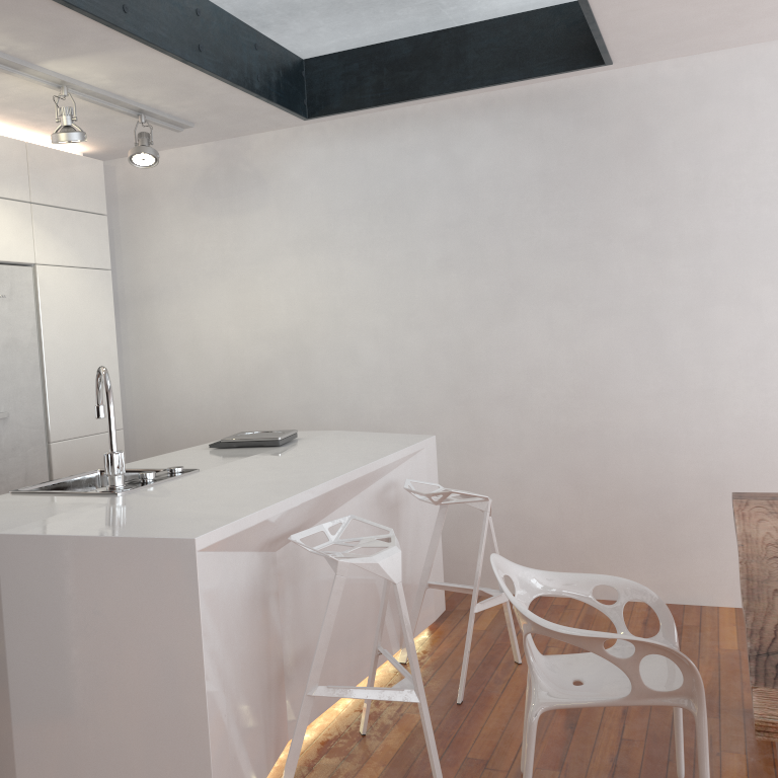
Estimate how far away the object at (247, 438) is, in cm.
399.4
